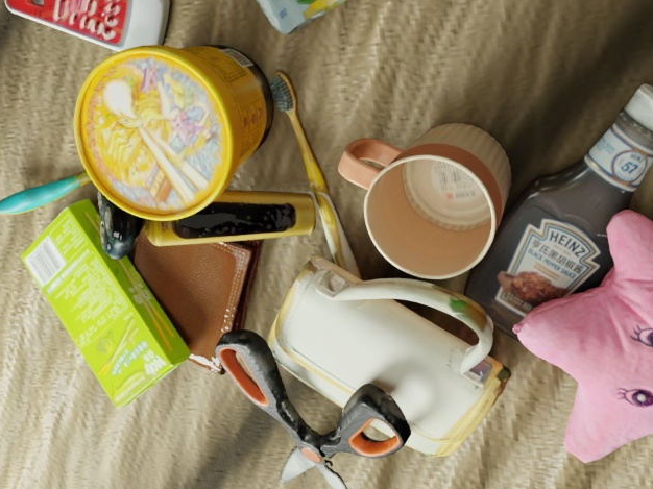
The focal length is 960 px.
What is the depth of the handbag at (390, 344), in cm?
66.8
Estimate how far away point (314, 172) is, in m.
0.71
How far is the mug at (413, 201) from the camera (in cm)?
64.9
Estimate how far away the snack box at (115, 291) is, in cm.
78.7
